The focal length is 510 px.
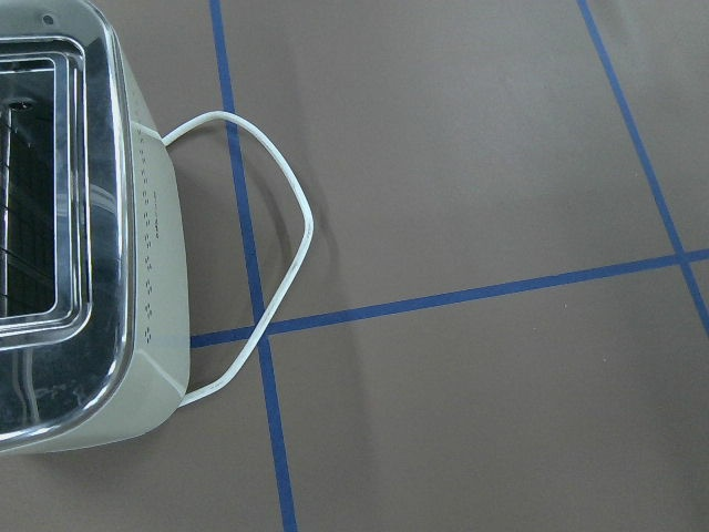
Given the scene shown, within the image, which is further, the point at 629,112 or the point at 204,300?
the point at 629,112

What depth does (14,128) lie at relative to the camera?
31.0 cm

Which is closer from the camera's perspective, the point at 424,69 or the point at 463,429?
the point at 463,429

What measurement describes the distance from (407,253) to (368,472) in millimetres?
187

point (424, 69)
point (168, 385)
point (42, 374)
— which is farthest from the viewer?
point (424, 69)

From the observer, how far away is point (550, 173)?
502 millimetres

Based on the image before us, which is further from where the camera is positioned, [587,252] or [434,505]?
[587,252]

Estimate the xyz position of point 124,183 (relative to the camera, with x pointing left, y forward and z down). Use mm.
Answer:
(117, 262, -43)

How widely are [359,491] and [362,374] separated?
90 mm

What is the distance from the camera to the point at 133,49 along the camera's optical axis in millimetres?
490

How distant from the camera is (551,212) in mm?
490

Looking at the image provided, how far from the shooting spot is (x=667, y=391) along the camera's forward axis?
45.2cm

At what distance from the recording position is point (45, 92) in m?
0.292

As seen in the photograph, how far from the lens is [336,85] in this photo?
503mm

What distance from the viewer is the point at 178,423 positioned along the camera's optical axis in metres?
0.399

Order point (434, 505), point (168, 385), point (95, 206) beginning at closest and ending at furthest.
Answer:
point (95, 206) → point (168, 385) → point (434, 505)

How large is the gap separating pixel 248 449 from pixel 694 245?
1.487 feet

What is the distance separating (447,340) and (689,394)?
223 mm

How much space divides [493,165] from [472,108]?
2.57 inches

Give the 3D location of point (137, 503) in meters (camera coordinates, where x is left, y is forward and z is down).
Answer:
(0.161, 0.380, 0.175)

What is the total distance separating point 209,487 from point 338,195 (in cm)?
26.4

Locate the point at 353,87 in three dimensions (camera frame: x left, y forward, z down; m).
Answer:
(0.001, 0.505, -0.178)

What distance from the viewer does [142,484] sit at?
384mm
